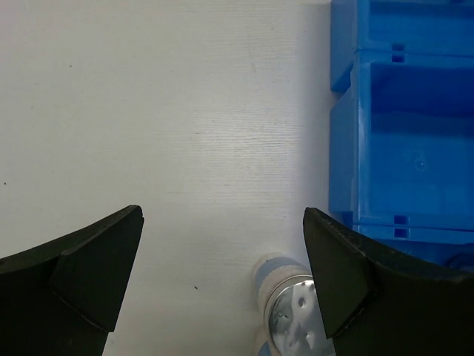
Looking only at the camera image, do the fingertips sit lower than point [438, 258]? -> no
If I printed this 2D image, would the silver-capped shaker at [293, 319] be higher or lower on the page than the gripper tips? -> lower
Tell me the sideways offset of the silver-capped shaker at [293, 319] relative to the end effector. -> right 0.046 m
